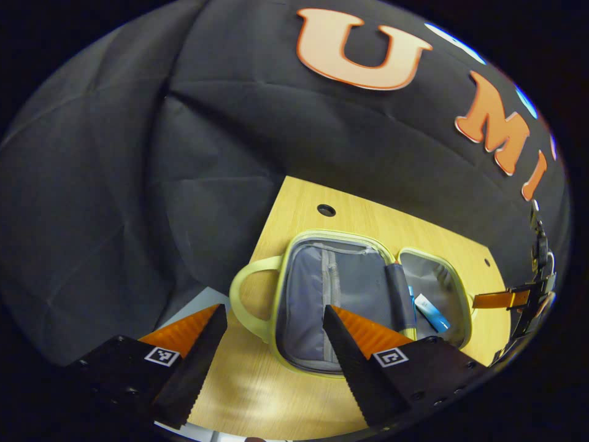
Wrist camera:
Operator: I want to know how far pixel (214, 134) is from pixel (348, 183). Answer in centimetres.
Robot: Around 44.5 centimetres, point to point.
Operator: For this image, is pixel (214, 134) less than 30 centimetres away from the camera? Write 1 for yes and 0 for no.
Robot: 0
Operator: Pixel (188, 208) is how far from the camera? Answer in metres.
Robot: About 0.627 metres from the camera.
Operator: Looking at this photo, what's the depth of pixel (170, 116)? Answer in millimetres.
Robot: The camera is 444 millimetres from pixel (170, 116).
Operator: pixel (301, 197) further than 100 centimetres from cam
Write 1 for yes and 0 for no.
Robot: 0
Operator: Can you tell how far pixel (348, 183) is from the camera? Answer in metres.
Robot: Its depth is about 0.583 metres.
